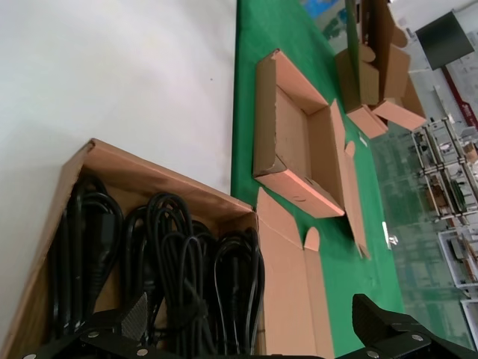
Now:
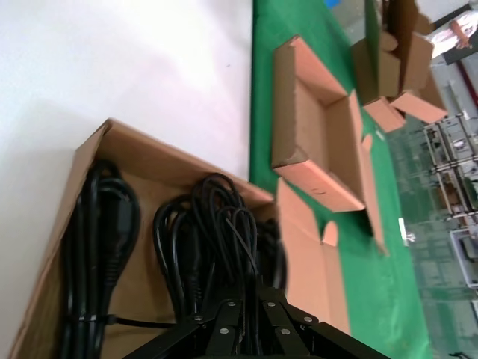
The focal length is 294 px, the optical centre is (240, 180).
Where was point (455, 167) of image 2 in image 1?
[442, 170]
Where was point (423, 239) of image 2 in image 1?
[412, 241]
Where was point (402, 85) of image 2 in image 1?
[382, 94]
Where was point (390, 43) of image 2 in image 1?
[368, 54]
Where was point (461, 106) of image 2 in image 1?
[447, 110]
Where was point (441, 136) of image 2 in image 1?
[427, 139]
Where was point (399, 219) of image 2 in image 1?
[383, 223]
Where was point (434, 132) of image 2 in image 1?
[421, 136]
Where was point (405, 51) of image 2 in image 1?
[385, 62]
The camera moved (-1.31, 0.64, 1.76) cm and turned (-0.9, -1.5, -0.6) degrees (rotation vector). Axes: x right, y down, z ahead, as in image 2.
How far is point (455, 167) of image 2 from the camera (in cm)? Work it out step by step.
Same point in image 1: (442, 170)
Lens distortion: small
Without the rotation = (442, 170) rotated by (0.9, 1.5, 0.6) degrees = (454, 167)
Shift in x = 454 - 455 = -1 px, too small to triangulate
Depth by eye ≈ 428.4 cm
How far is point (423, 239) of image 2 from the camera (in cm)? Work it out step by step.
Same point in image 1: (412, 241)
Lens distortion: small
Without the rotation = (412, 241) rotated by (0.9, 1.5, 0.6) degrees = (421, 239)
Shift in x = 421 - 423 = -2 px, too small to triangulate
Depth by eye ≈ 329.4 cm
